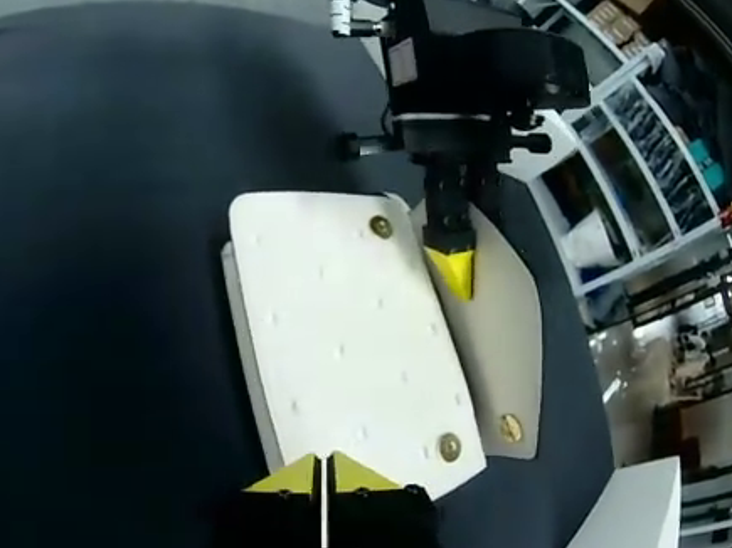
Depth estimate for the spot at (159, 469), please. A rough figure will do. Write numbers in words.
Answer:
fifteen centimetres
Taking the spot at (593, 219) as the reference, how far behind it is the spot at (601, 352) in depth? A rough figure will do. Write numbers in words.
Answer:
sixty-eight centimetres
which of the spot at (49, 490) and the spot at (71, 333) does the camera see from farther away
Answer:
the spot at (71, 333)
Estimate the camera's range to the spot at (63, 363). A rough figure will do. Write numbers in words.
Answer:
fourteen centimetres
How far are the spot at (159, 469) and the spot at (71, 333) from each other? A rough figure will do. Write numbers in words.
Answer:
ten centimetres
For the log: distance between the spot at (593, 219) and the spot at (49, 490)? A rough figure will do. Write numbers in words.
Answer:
two hundred seventy-four centimetres
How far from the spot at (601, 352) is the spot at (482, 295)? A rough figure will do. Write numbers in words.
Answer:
three hundred forty-seven centimetres
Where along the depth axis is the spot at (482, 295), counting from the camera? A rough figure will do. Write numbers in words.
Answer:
twenty-one centimetres
